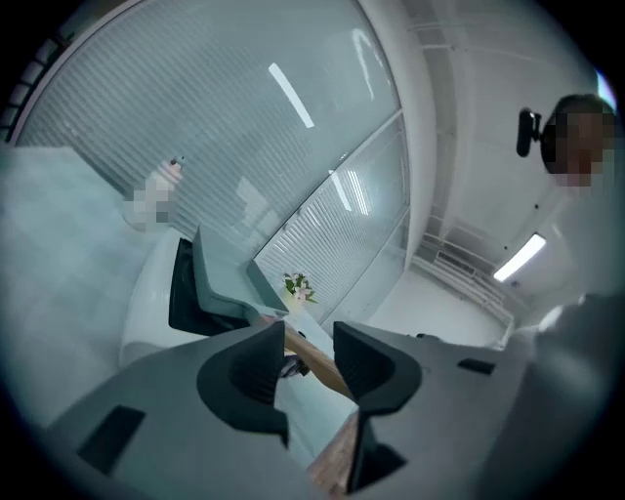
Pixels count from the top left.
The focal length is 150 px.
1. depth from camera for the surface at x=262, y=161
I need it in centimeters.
That's 47.7 centimeters.
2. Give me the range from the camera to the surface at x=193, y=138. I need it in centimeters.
Close to 30.7 centimeters.
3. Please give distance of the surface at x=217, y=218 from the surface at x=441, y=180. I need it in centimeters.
Roughly 319.8 centimeters in a straight line.
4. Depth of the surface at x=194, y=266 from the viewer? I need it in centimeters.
19.0 centimeters or so.
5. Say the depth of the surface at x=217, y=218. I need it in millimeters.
Approximately 468 millimeters.
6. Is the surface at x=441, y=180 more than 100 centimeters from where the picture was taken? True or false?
True.
